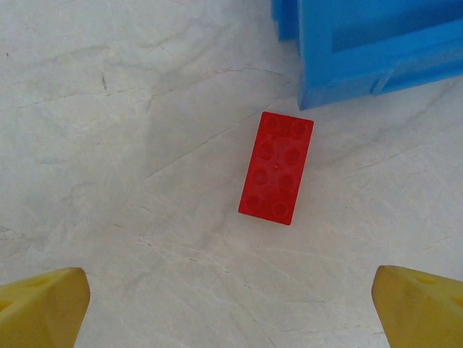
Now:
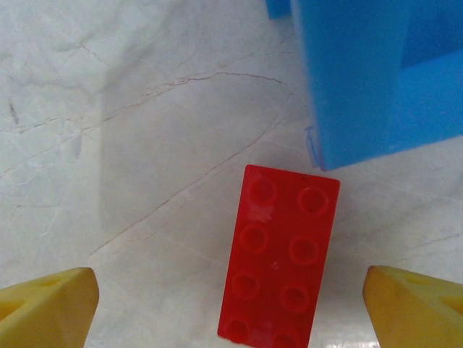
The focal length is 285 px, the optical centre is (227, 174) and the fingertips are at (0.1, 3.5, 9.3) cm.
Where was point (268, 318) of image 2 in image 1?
[271, 195]
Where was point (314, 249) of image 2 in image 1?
[299, 152]
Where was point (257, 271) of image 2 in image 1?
[266, 168]
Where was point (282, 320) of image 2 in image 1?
[279, 197]
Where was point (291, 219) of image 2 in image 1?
[287, 138]
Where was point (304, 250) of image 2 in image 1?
[294, 154]
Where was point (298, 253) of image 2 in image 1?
[290, 156]
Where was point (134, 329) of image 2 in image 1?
[174, 227]
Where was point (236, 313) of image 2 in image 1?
[252, 193]
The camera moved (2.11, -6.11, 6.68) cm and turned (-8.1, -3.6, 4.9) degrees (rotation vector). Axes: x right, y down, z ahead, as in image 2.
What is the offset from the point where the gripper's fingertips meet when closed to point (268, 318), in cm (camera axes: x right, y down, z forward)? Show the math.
Same point in image 1: (271, 195)
Lens distortion: small
With the camera's turn undone = (271, 195) rotated by (8.1, 3.6, -4.9) degrees = (290, 150)
Parallax in y = 150 − 318 = -168 px
Pixels from centre = 150 − 174 = -24 px
Depth = (focal length × move down − pixels from centre × move ahead) / parallax = (285 × (-6.11) − (-24) × 6.68) / (-168) = (-1741.35 − (-160.32)) / (-168) = -1581.03 / (-168) = 9.4 cm
Right of the camera = (x − centre x) × depth / focal length = (268 − 227) × 9.4 / 285 = 1.4 cm
Down from the camera = (y − centre y) × depth / focal length = (318 − 174) × 9.4 / 285 = 4.7 cm
Offset = (right, down, depth) − fingertips = (1.4, 4.7, 9.4) − (0.1, 3.5, 9.3) = (1.3, 1.2, 0.1) cm
Between the fingers? maybe
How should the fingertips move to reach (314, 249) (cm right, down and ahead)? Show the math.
Same point in image 1: (299, 152)
Lens distortion: small
With the camera's turn undone = (299, 152) rotated by (8.1, 3.6, -4.9) degrees = (316, 103)
Parallax in y = 103 − 249 = -146 px
Pixels from centre = 103 − 174 = -71 px
Depth = (focal length × move down − pixels from centre × move ahead) / parallax = (285 × (-6.11) − (-71) × 6.68) / (-146) = (-1741.35 − (-474.28)) / (-146) = -1267.07 / (-146) = 8.7 cm
Right of the camera = (x − centre x) × depth / focal length = (314 − 227) × 8.7 / 285 = 2.7 cm
Down from the camera = (y − centre y) × depth / focal length = (249 − 174) × 8.7 / 285 = 2.3 cm
Offset = (right, down, depth) − fingertips = (2.7, 2.3, 8.7) − (0.1, 3.5, 9.3) = (2.6, -1.2, -0.6) cm
Between the fingers? maybe
